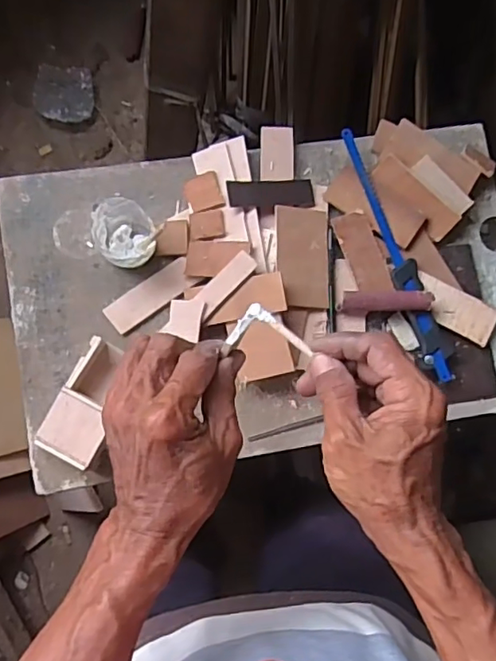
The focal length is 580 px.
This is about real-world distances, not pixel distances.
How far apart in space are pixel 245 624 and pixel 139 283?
364 millimetres

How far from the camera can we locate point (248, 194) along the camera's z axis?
2.125 ft

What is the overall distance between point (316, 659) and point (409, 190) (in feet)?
1.611

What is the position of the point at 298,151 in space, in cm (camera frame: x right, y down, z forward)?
(5.9, -21.0, 68.3)

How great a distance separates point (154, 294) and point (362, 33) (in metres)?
0.669

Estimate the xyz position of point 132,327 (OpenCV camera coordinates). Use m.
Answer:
(-0.125, -0.003, 0.630)

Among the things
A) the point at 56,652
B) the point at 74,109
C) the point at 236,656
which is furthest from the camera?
the point at 74,109

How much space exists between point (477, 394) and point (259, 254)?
30.0 centimetres

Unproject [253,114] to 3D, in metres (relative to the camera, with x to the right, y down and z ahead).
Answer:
(0.011, -0.426, 1.156)

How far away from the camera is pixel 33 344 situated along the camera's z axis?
625 mm

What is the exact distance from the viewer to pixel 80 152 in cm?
122.6

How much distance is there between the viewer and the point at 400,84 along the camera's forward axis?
3.333ft

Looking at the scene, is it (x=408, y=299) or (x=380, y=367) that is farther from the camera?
(x=408, y=299)

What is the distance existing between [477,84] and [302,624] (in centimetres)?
108.6

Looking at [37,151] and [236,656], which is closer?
[236,656]

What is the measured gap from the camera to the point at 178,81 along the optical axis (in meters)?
0.880

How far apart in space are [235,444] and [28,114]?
1.119 m

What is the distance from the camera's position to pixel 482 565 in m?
1.116

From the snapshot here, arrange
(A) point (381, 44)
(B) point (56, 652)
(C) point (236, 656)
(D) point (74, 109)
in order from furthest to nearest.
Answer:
(D) point (74, 109) > (A) point (381, 44) > (C) point (236, 656) > (B) point (56, 652)

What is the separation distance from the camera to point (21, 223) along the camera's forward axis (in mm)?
641

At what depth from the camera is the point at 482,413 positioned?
2.170 feet

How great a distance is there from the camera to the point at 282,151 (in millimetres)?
660
